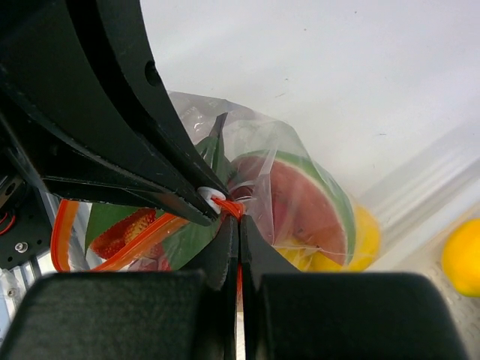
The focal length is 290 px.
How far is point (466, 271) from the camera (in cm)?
27.8
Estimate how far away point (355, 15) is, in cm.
48.2
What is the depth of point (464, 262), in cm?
28.0
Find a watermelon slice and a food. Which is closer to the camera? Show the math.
Watermelon slice: at (312, 211), depth ~ 20.6 cm
Food: at (460, 256), depth ~ 28.3 cm
Comparison: 20.6 < 28.3
Closer: watermelon slice
